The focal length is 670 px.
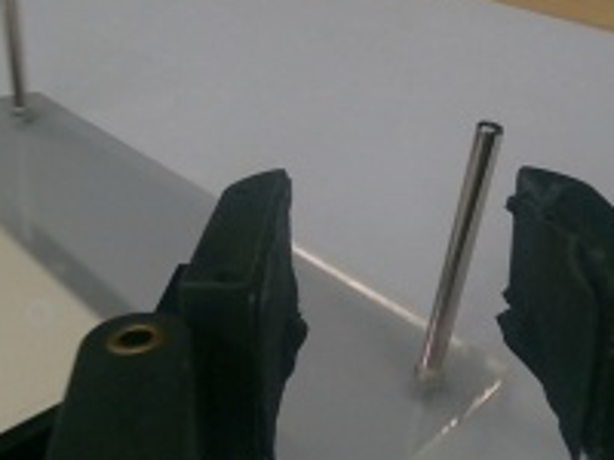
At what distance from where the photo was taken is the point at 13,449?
0.065 m

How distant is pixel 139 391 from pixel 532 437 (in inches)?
5.06

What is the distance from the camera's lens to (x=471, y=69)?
25.8cm

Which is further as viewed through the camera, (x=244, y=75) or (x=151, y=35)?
(x=151, y=35)

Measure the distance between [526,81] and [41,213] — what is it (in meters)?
0.187

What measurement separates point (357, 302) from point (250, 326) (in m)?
0.131

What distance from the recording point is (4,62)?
0.338 m

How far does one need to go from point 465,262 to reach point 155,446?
0.112 metres

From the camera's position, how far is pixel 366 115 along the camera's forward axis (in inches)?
9.98

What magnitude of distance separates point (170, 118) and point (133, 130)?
0.052 ft

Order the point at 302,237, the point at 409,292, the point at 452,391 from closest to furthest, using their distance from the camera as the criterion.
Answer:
1. the point at 452,391
2. the point at 409,292
3. the point at 302,237

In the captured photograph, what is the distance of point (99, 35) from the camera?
33.8 cm

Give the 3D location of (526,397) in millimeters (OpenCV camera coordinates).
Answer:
(56, 42, 170)

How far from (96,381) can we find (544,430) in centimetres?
13.2

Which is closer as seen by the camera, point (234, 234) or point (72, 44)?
point (234, 234)

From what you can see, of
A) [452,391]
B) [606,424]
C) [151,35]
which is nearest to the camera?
[606,424]

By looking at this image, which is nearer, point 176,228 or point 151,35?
point 176,228

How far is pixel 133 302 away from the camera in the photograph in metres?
0.212

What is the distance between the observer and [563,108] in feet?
0.765

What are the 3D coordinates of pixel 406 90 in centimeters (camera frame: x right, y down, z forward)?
(3.9, -5.5, 25.8)

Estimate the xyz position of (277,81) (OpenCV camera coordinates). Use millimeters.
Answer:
(-12, -63, 280)

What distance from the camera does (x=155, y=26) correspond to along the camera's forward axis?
333 millimetres

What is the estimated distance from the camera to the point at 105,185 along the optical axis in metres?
0.257
